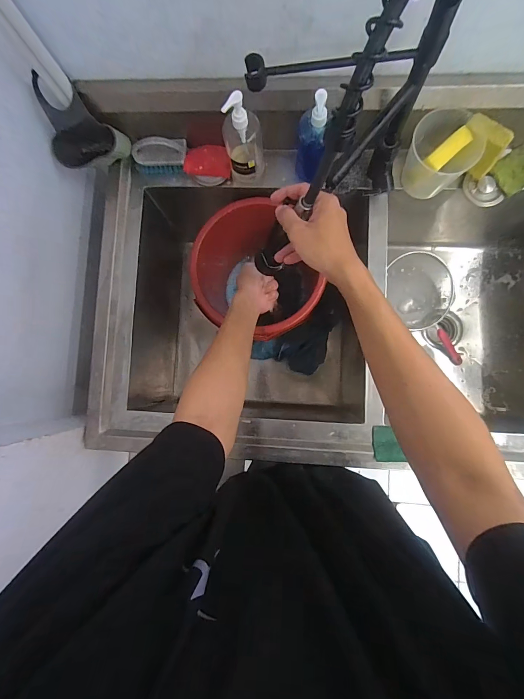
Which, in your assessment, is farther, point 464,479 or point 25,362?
point 25,362

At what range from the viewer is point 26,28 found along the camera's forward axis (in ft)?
1.680

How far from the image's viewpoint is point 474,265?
3.211 ft

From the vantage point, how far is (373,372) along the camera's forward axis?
1.250 feet

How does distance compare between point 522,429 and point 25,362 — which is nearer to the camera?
point 25,362

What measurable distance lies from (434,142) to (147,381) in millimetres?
798

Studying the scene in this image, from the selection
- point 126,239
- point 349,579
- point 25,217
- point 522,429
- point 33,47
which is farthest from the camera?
point 522,429

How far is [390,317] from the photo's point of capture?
35.6 cm

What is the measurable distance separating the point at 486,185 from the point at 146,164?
710mm

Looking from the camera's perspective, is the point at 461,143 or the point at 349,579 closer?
the point at 349,579

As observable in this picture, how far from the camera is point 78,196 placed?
2.538 feet

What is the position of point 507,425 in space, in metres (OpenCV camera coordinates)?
(0.714, 0.220, 0.968)

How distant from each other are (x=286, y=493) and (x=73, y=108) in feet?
2.640

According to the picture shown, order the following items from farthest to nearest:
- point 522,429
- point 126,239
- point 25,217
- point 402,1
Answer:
point 522,429, point 126,239, point 25,217, point 402,1

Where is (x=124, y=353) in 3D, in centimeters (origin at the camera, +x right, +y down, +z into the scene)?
(-29.5, 0.8, 71.7)

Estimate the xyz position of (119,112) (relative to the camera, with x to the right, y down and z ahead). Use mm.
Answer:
(-279, -464, 652)

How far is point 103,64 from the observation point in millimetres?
574

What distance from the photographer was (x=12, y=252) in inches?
24.51

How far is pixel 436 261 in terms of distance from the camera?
936 millimetres

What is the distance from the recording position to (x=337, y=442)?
674mm

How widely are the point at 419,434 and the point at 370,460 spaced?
1.160 ft

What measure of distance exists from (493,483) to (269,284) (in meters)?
0.463

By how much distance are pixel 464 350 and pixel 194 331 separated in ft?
2.660
